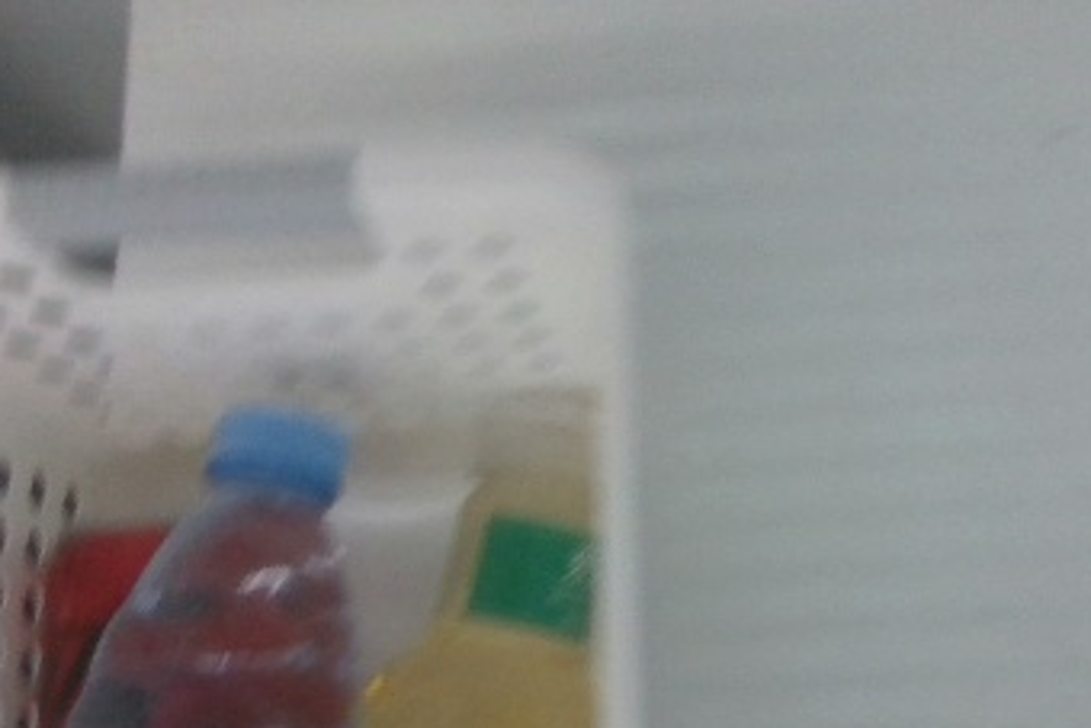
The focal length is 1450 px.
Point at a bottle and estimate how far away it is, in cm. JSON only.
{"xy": [219, 697], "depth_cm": 32.7}
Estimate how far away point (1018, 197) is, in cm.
44.9
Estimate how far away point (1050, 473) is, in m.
0.426
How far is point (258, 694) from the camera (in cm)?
32.8
